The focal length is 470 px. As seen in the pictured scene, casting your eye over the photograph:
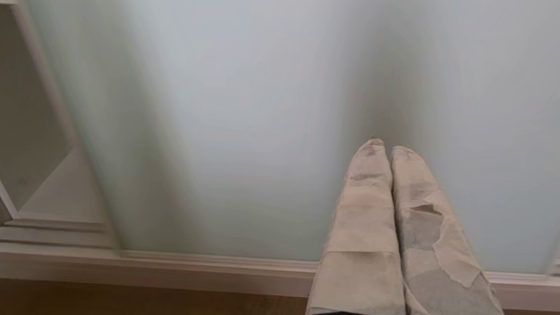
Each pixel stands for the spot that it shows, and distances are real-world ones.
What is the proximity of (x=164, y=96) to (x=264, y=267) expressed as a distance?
1.158ft

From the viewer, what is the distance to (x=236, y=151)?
2.326ft

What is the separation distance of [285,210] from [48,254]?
473 millimetres

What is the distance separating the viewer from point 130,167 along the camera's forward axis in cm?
76.8

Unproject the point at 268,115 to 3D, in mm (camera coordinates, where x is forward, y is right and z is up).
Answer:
(658, -13, 57)

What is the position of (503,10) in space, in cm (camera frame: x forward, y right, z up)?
(52.3, 25.9, 17.1)

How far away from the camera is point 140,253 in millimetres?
898

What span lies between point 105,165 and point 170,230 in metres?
0.158

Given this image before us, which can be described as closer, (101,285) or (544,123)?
(544,123)

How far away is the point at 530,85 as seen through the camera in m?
0.562

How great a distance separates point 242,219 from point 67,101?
30.9 centimetres

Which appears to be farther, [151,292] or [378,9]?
[151,292]

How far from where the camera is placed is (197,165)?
2.425ft

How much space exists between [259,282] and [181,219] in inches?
7.06

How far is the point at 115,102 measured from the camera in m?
0.693

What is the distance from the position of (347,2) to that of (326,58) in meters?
0.075

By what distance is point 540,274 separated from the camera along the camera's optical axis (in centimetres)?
75.8

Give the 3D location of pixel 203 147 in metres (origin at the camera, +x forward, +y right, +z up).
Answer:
(0.714, -0.109, 0.014)

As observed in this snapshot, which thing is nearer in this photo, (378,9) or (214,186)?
(378,9)

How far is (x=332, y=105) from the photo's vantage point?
2.068ft

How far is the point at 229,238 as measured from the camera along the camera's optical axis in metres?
0.835
